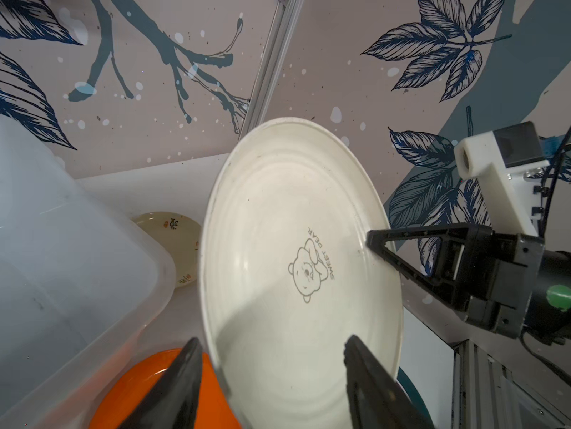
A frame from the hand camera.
nearer the camera? point 513,336 or point 142,203 -> point 513,336
Please estimate how far point 513,336 lies from point 89,81. -> 58.6 centimeters
Distance between point 481,127 and point 510,96 please -> 5.1 centimeters
Straight-line distance, point 134,113 to point 547,14? -> 68.0 centimeters
Pick the farther one: point 134,113 or point 89,81. -> point 134,113
